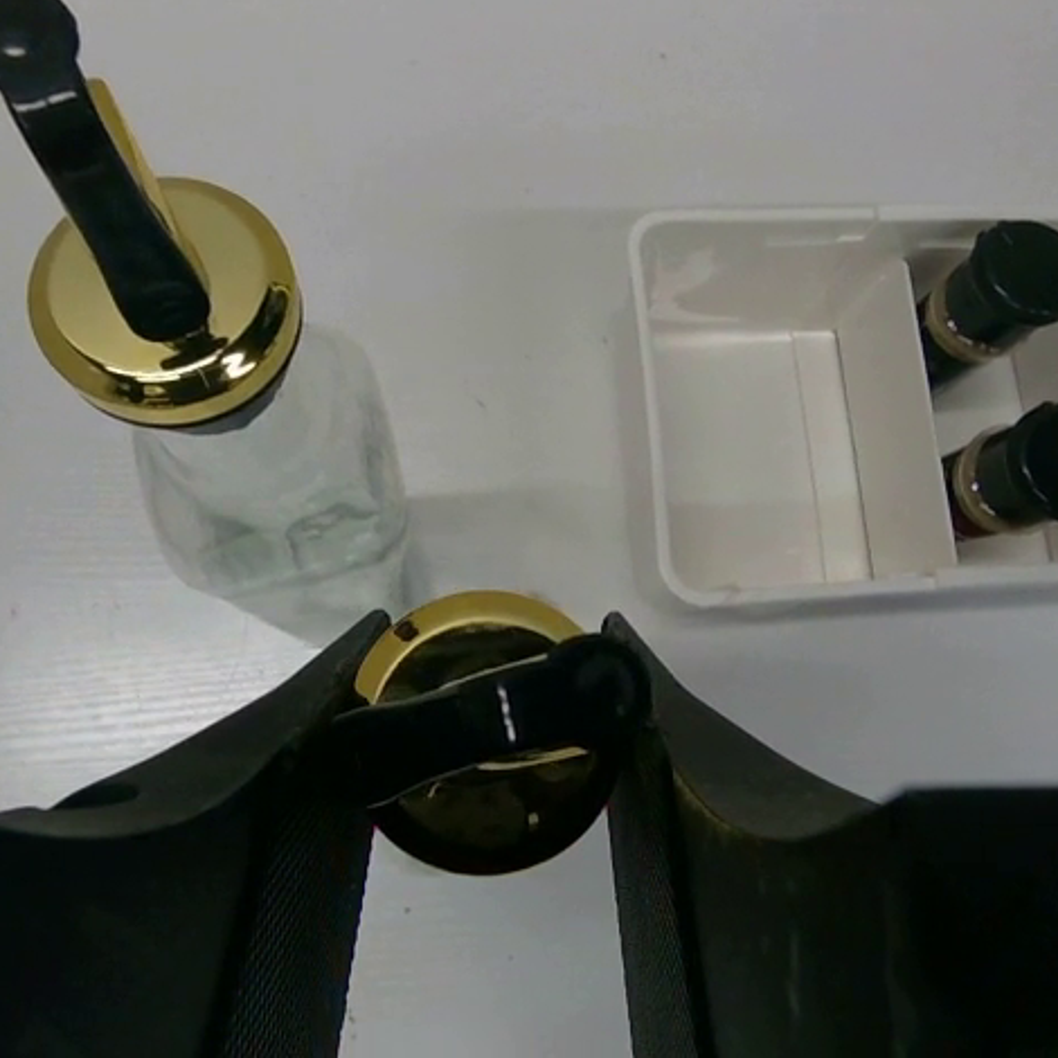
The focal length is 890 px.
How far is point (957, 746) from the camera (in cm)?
38.1
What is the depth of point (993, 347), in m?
0.33
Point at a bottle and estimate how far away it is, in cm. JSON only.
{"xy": [1020, 280], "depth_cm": 30.5}
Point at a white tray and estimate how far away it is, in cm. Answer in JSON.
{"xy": [795, 433], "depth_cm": 40.3}
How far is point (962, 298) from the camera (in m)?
0.32
